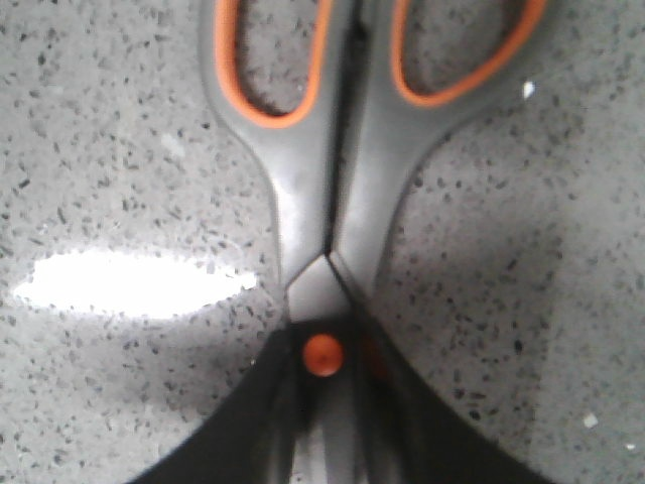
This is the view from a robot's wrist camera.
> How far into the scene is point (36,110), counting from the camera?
Roughly 4.8 inches from the viewpoint.
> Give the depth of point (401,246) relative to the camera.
Point (401,246) sits about 4.9 inches away.
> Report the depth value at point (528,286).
Roughly 4.9 inches.
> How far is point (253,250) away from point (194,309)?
My estimate is 0.8 inches.
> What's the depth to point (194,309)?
I'd say 5.0 inches.
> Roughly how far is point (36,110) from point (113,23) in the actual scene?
Approximately 1.1 inches.
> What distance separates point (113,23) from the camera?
Roughly 4.7 inches.
